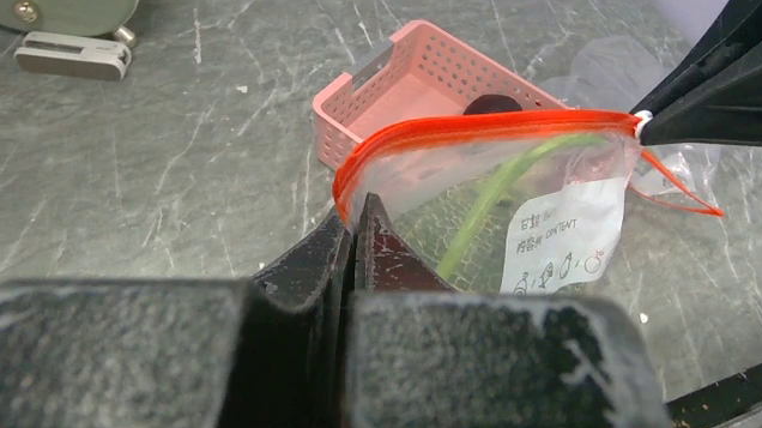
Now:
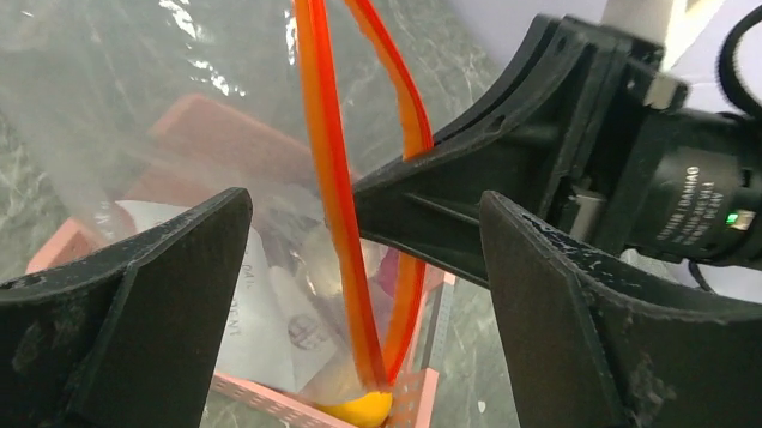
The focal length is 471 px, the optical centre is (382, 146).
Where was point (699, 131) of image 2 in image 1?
moved
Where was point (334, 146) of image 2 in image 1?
moved
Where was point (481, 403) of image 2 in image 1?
[643, 315]
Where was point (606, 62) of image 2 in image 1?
moved
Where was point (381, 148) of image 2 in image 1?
[565, 98]
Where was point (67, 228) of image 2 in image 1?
[337, 83]
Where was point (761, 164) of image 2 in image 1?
out of view
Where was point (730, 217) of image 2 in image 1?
out of view
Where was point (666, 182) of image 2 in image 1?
out of view
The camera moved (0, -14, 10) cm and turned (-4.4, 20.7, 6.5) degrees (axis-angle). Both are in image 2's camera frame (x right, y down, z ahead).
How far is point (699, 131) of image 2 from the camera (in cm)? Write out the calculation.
Same point in image 1: it moved, so can't triangulate
Depth ~ 16.1 cm
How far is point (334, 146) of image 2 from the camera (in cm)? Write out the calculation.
Same point in image 1: it moved, so can't triangulate
Depth ~ 13.9 cm
